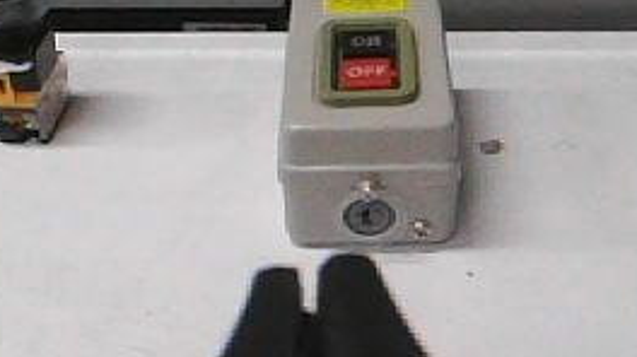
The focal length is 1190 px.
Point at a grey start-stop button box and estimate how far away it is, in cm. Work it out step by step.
Pixel: (367, 121)
Edge pixels: (284, 118), (455, 113)
Size in the image = sqrt((455 - 284)**2 + (118 - 113)**2) = 171 px
Physical size ~ 5.4 cm
Distance = focal length * physical size / size in the image = 1190 * 5.4 / 171 = 37.6 cm
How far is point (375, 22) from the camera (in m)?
0.427
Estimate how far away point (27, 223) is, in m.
0.416
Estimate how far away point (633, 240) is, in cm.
39.6
